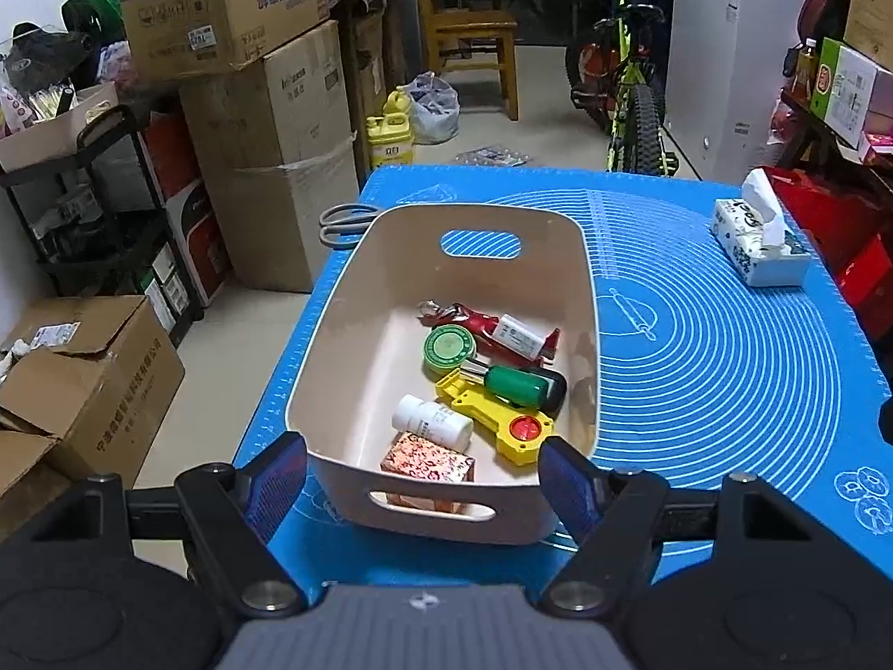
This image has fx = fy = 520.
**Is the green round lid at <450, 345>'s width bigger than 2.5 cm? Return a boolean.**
True

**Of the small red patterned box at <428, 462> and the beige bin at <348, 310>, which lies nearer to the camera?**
Closer: the small red patterned box

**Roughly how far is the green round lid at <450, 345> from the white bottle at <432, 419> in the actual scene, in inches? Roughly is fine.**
roughly 4 in

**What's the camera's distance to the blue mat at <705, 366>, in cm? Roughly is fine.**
Around 49 cm.

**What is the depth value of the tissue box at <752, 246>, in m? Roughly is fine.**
Estimated at 0.56 m.

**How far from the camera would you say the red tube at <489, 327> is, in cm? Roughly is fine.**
Maybe 52 cm.

